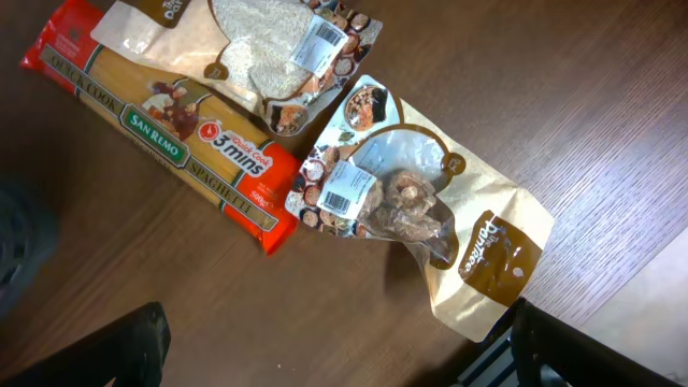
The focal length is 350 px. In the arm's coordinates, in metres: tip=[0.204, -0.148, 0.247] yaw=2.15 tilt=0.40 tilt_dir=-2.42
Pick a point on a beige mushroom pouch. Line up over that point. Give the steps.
Beige mushroom pouch: at (392, 184)
Going straight down, the gripper lands at: (357, 223)
Offset right in the image ≈ 0.032 m
Offset up in the image ≈ 0.035 m
Image right, in the arm's axes = (cos(yaw), sin(yaw)) = (cos(2.15), sin(2.15)) = (-0.547, 0.837)
Image up, in the arm's axes = (-sin(yaw), cos(yaw)) = (-0.837, -0.547)
Move = offset right · image right + offset up · image up = 0.032 · (-0.547, 0.837) + 0.035 · (-0.837, -0.547) = (-0.047, 0.008) m
New position = tip + move = (0.204, -0.148) + (-0.047, 0.008) = (0.157, -0.140) m
Distance to move = √((-0.047)² + 0.008²) = 0.048 m
Lined up already (within 0.02 m)? 0.048 ≥ 0.02, so no
